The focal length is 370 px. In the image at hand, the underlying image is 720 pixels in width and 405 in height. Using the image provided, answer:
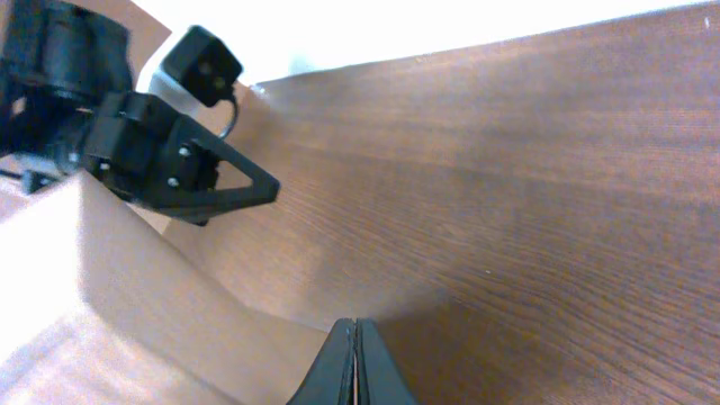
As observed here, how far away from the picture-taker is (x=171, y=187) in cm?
23.7

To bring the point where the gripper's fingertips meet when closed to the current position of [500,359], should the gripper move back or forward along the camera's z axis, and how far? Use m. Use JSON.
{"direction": "forward", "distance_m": 0.132}

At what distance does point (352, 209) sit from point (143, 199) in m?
0.209

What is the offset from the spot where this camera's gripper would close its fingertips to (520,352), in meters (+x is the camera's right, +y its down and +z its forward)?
(0.100, 0.057, 0.126)

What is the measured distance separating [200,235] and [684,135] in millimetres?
639

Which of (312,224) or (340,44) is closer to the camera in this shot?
(312,224)

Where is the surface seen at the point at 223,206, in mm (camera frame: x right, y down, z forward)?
(-87, 3, 238)

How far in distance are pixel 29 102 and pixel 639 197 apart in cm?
41.0

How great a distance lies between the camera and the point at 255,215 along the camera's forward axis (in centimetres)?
53.7

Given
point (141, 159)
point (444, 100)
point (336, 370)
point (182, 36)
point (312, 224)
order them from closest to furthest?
1. point (336, 370)
2. point (141, 159)
3. point (182, 36)
4. point (444, 100)
5. point (312, 224)

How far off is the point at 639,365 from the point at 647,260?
2.20 inches

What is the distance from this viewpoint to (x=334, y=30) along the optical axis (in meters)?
0.506

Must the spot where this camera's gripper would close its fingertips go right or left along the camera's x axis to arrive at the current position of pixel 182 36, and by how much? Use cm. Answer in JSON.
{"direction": "left", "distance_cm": 12.3}

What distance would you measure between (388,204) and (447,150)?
75mm

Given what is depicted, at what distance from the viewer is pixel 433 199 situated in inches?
12.73

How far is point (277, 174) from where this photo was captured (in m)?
0.549

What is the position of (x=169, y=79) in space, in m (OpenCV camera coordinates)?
(-0.131, -0.085, 0.253)

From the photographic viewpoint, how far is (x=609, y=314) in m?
0.200

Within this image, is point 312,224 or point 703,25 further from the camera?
point 312,224

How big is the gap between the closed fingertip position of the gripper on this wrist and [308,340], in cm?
26.7

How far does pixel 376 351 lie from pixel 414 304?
0.732ft

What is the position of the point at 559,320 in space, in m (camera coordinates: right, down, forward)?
(0.120, 0.071, 0.215)

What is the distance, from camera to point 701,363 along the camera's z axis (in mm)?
168

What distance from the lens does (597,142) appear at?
24.7 centimetres

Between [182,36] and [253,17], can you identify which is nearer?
[182,36]

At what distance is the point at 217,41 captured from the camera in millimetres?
259

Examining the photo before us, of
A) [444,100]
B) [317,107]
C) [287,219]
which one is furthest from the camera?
[317,107]
